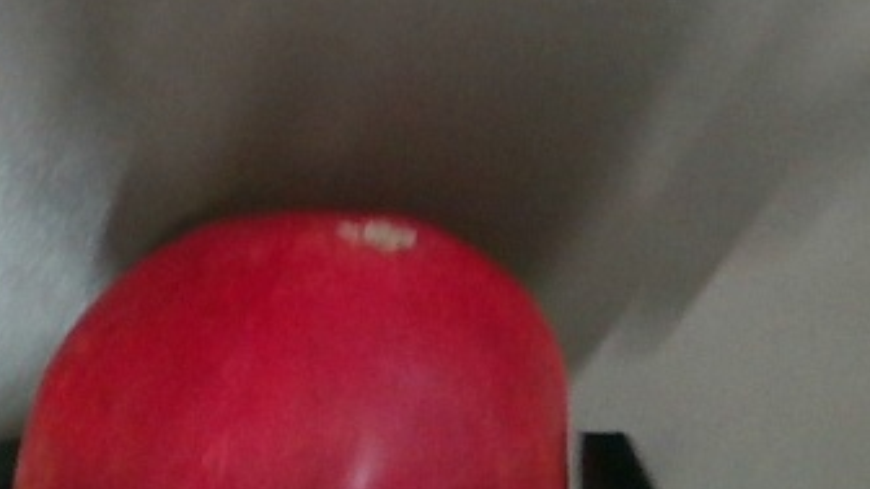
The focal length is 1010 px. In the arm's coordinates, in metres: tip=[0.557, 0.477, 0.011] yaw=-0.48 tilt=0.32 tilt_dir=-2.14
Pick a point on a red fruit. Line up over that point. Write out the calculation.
Red fruit: at (291, 485)
Where the gripper would land: (317, 442)
Error right in the picture: about 0.000 m
Error up in the picture: about 0.026 m (measured parallel to the ground, though from here the point appears below the landing spot)
Picture right, in the arm's axes = (cos(yaw), sin(yaw)) = (cos(-0.48), sin(-0.48)) = (0.887, -0.462)
Picture up, in the arm's axes = (-sin(yaw), cos(yaw)) = (0.462, 0.887)
Move = error right * picture right + error up * picture up = 0.000 * (0.887, -0.462) + 0.026 * (0.462, 0.887) = (0.012, 0.023) m
Target = tip + move = (0.557, 0.477) + (0.012, 0.023) = (0.569, 0.500) m
Length of the move = sqrt(0.012^2 + 0.023^2) = 0.026 m
Lined up before the move (within 0.02 m)? 0.026 >= 0.02, so no
